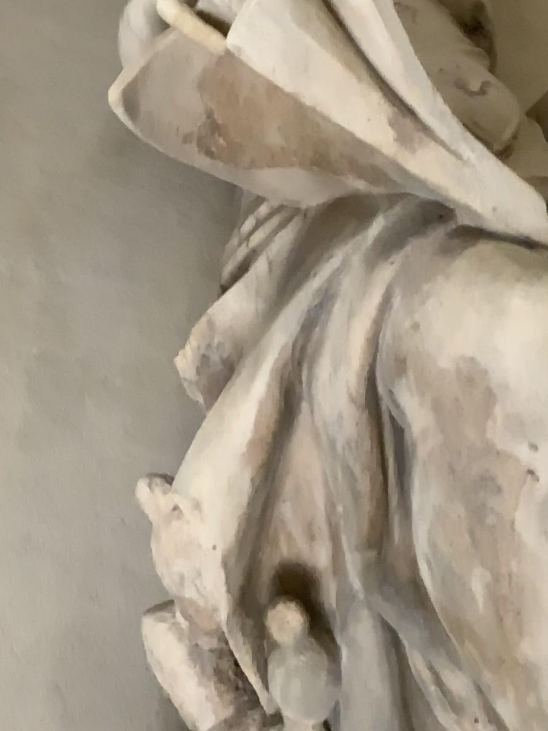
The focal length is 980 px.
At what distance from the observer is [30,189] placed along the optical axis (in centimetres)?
227

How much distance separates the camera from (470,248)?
120cm

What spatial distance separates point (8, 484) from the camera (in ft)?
6.43

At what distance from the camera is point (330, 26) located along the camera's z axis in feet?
3.81

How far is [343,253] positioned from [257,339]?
0.24 metres

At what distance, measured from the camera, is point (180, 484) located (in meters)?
1.37

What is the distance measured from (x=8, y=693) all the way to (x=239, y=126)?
1.12 m

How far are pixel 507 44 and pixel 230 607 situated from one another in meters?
2.34

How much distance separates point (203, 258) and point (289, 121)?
1.14 m

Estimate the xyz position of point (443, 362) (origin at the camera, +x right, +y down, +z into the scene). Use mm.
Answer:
(197, -4, 1138)

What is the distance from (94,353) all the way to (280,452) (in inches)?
35.4

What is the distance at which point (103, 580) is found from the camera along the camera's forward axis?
2015 millimetres

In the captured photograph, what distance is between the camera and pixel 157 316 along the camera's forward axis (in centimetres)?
235

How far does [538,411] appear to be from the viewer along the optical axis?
1.10 meters

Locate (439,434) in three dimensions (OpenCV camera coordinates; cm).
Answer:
(20, 8, 116)

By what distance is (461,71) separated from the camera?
6.56 feet

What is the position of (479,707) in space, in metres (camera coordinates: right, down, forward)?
(0.30, 0.50, 1.44)

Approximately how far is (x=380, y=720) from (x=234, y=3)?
98 centimetres
